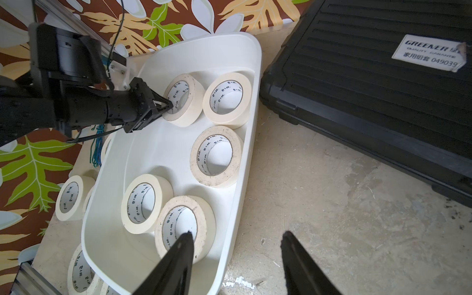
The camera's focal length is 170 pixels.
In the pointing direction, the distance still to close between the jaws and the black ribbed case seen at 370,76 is 7.3 inches.
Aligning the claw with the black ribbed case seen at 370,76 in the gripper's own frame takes 7.4 inches right and 2.6 inches up.
